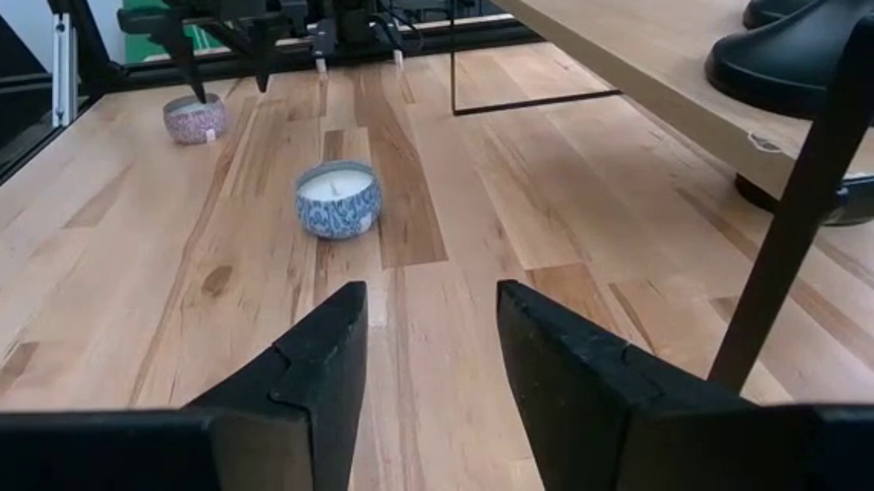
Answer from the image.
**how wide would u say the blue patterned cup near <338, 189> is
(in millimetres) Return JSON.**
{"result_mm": 59}

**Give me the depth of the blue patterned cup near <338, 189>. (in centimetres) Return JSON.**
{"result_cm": 36.0}

